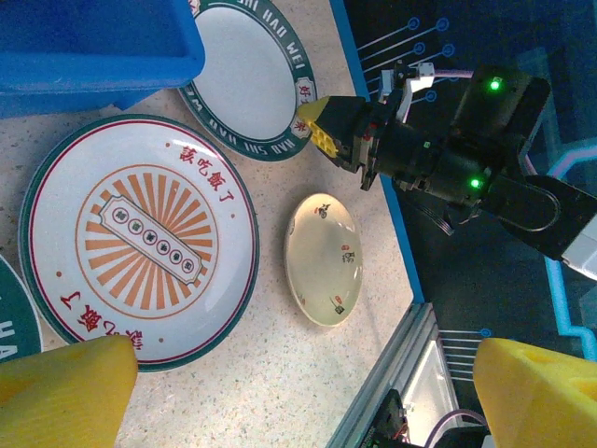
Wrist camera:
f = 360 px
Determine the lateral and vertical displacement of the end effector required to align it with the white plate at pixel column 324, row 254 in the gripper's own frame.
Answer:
right 2.4 cm; down 15.9 cm
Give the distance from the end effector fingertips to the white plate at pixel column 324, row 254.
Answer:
34.6 cm
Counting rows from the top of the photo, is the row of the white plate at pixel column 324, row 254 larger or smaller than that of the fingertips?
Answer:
smaller
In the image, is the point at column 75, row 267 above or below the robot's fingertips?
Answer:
above
